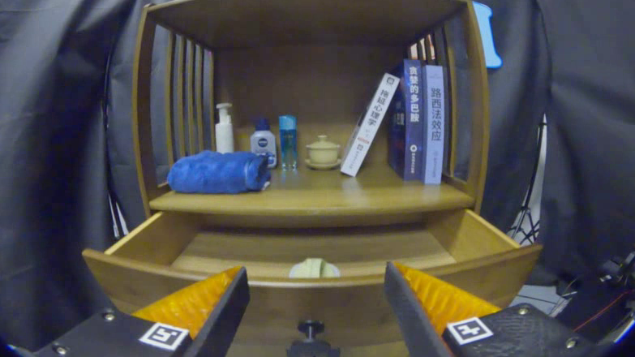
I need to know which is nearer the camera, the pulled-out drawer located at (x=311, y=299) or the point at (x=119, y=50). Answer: The pulled-out drawer located at (x=311, y=299).
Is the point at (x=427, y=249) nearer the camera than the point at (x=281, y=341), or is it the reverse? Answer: The point at (x=281, y=341).
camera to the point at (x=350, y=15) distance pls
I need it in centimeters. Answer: 43.2 centimeters.
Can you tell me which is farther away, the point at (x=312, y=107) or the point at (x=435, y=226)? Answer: The point at (x=312, y=107).
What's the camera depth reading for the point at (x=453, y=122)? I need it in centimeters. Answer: 44.6 centimeters.
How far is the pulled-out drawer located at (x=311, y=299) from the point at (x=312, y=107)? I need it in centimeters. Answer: 59.9 centimeters.
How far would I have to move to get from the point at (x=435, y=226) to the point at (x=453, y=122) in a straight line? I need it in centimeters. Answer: 23.9 centimeters.
